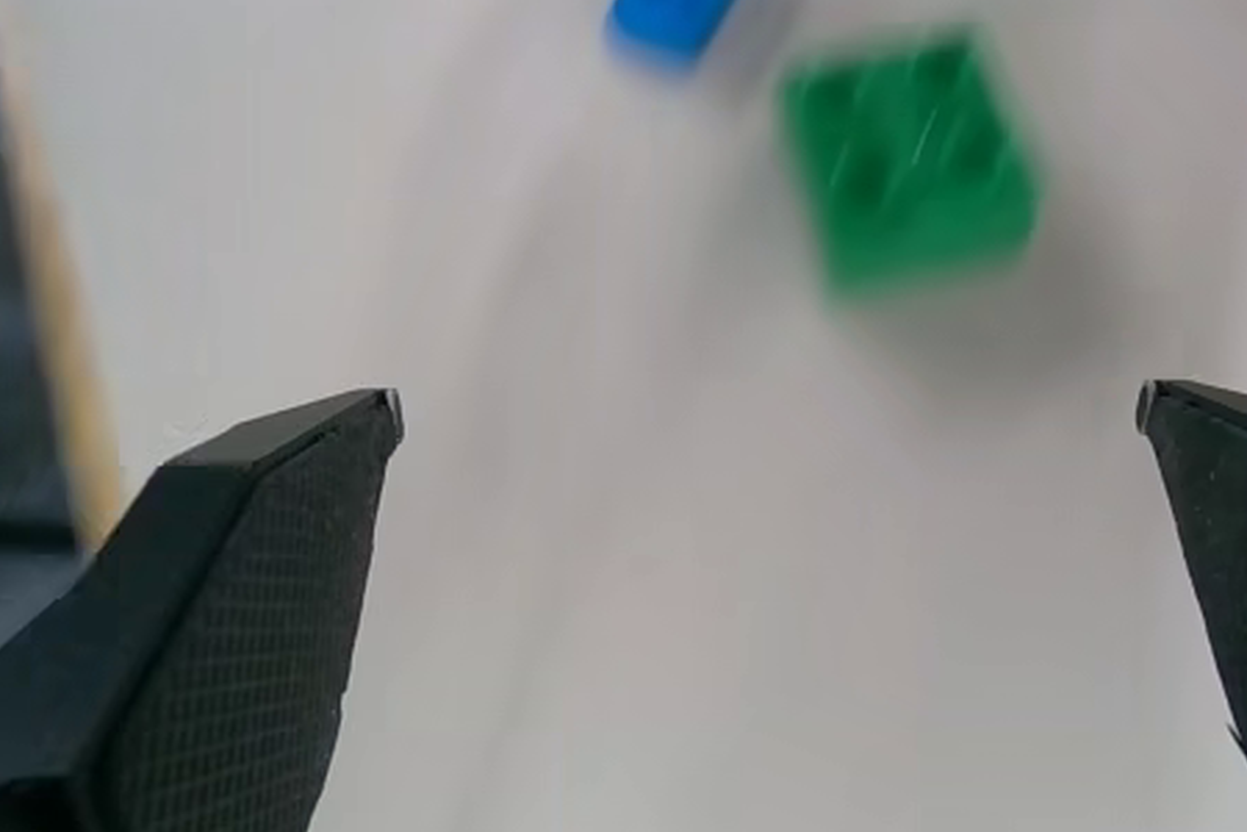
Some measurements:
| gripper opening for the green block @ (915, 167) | 3 cm. |
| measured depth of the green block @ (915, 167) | 16 cm. |
